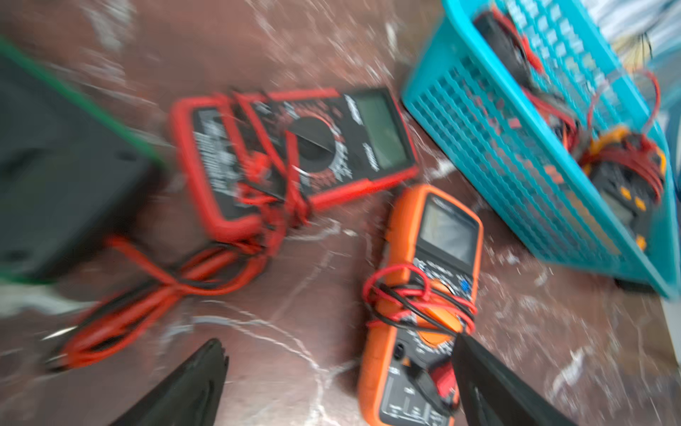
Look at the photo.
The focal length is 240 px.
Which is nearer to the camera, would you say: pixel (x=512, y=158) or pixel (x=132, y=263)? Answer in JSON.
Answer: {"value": "pixel (x=132, y=263)"}
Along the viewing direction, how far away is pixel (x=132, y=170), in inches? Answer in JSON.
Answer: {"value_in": 4.8}
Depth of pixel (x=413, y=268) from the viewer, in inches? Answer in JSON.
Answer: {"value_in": 6.9}
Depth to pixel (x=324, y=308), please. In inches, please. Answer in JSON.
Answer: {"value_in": 7.5}
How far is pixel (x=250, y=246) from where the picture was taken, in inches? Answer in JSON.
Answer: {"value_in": 6.3}
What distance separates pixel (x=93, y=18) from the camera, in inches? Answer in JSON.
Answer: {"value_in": 6.5}
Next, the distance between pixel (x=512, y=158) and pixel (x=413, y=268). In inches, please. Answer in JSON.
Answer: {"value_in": 5.9}
